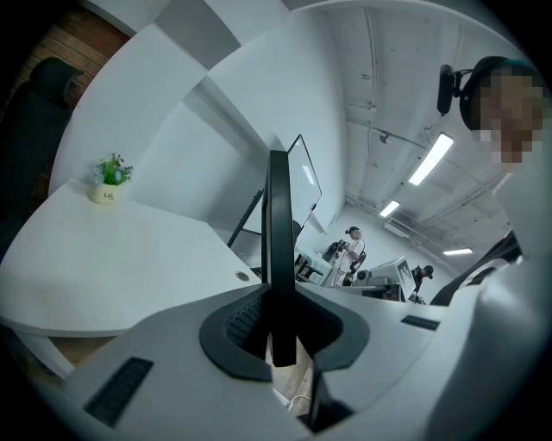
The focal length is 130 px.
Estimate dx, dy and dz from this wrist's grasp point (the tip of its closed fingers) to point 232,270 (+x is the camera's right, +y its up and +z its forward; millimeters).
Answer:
(-200, -164, 411)

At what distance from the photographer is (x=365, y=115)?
58.96 inches

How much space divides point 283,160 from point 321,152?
1931 millimetres

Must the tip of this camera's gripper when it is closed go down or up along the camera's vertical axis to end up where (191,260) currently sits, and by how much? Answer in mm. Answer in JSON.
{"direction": "down", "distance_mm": 93}

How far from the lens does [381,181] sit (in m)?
2.95

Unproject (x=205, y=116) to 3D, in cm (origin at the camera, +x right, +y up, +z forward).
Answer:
(-45.5, 65.7, 63.6)

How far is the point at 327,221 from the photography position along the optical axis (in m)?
4.06

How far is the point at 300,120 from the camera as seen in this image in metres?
1.08

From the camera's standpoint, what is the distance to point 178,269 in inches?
12.91

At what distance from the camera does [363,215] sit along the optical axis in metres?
4.76

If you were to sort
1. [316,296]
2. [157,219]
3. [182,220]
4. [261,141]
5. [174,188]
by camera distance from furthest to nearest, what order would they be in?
1. [261,141]
2. [174,188]
3. [182,220]
4. [157,219]
5. [316,296]

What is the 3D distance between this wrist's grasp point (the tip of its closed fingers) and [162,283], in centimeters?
34.4

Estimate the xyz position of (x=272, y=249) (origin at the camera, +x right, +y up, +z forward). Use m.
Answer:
(-0.004, -0.022, 0.095)

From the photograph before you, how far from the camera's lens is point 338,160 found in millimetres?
2384

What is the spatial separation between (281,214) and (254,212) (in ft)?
2.94

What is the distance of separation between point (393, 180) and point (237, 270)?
3.98 m

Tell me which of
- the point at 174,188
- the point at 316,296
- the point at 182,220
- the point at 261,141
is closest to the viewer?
the point at 316,296

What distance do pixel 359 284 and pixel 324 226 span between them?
13.549ft

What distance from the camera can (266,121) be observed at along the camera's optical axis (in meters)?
0.82

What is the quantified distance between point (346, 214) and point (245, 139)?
205.03 inches

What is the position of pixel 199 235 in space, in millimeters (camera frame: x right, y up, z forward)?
(-405, -84, 618)

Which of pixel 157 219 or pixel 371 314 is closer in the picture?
pixel 371 314

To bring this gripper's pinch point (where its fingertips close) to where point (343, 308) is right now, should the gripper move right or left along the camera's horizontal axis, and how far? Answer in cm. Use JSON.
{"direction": "right", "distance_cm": 2.9}

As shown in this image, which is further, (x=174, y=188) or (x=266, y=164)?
(x=266, y=164)

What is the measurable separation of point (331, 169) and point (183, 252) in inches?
102.28

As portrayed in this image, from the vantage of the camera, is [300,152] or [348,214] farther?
[348,214]

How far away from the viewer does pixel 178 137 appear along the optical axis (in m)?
0.59
